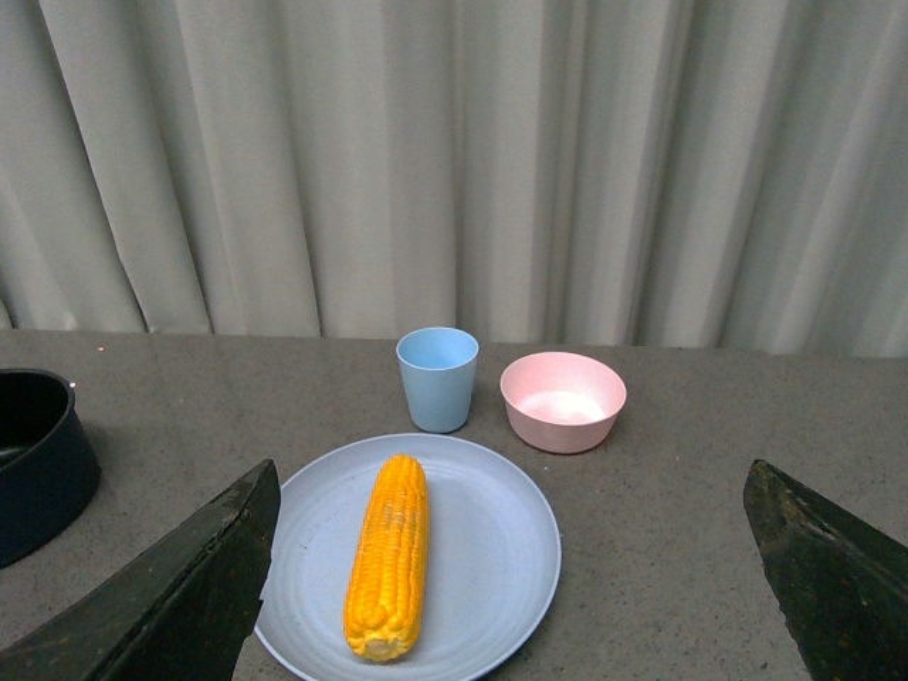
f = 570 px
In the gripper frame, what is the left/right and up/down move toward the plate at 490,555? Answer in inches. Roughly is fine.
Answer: right by 1 and down by 11
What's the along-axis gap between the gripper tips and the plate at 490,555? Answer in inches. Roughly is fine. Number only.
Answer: 8
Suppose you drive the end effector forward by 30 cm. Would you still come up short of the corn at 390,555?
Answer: No.
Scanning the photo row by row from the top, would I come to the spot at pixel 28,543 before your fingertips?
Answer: No.
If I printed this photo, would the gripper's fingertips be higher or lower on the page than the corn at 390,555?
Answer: Higher.
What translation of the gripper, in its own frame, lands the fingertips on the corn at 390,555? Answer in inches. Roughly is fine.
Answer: left by 2, down by 9 and forward by 7
